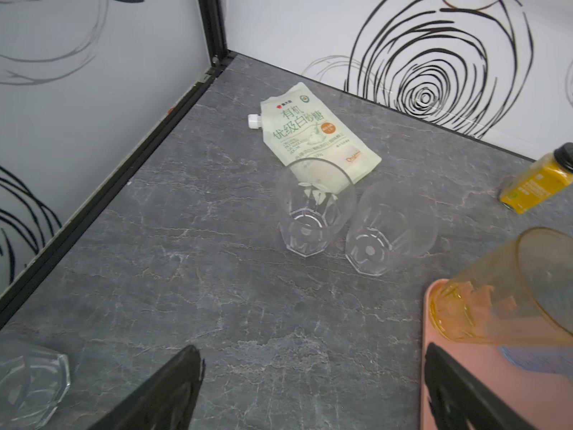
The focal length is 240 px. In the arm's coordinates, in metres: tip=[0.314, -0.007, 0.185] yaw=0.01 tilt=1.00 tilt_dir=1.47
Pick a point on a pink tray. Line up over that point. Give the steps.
Pink tray: pixel (567, 409)
Spot straight below the gripper: (281, 364)
Gap right in the picture ≈ 0.322 m
Gap up in the picture ≈ -0.044 m
Picture right, in the arm's axes = (cos(yaw), sin(yaw)) = (cos(0.01), sin(0.01)) = (1.000, 0.010)
Picture up, in the arm's axes = (-sin(yaw), cos(yaw)) = (-0.010, 1.000)
Move = gap right × picture right + gap up × picture up = 0.322 × (1.000, 0.010) + (-0.044) × (-0.010, 1.000) = (0.322, -0.041) m
Goal = tip + move = (0.314, -0.007) + (0.322, -0.041) = (0.636, -0.048) m
Length of the move = √(0.322² + (-0.041)²) = 0.325 m
Lined up already (within 0.02 m)? 0.325 ≥ 0.02, so no
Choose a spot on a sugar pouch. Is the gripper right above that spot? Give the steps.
Sugar pouch: pixel (314, 130)
Spot straight below the gripper: (281, 364)
Gap right in the picture ≈ 0.034 m
Gap up in the picture ≈ 0.309 m
Picture right, in the arm's axes = (cos(yaw), sin(yaw)) = (cos(0.01), sin(0.01)) = (1.000, 0.010)
Picture up, in the arm's axes = (-sin(yaw), cos(yaw)) = (-0.010, 1.000)
Move = gap right × picture right + gap up × picture up = 0.034 × (1.000, 0.010) + 0.309 × (-0.010, 1.000) = (0.031, 0.309) m
Goal = tip + move = (0.314, -0.007) + (0.031, 0.309) = (0.345, 0.302) m
Length of the move = √(0.031² + 0.309²) = 0.311 m
Lined up (within 0.02 m)? 0.311 ≥ 0.02, so no
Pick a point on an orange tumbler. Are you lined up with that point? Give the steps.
Orange tumbler: pixel (525, 290)
Spot straight below the gripper: (281, 364)
Gap right in the picture ≈ 0.161 m
Gap up in the picture ≈ 0.039 m
Picture right, in the arm's axes = (cos(yaw), sin(yaw)) = (cos(0.01), sin(0.01)) = (1.000, 0.010)
Picture up, in the arm's axes = (-sin(yaw), cos(yaw)) = (-0.010, 1.000)
Move = gap right × picture right + gap up × picture up = 0.161 × (1.000, 0.010) + 0.039 × (-0.010, 1.000) = (0.161, 0.041) m
Goal = tip + move = (0.314, -0.007) + (0.161, 0.041) = (0.475, 0.034) m
Length of the move = √(0.161² + 0.041²) = 0.166 m
Lined up (within 0.02 m)? 0.166 ≥ 0.02, so no
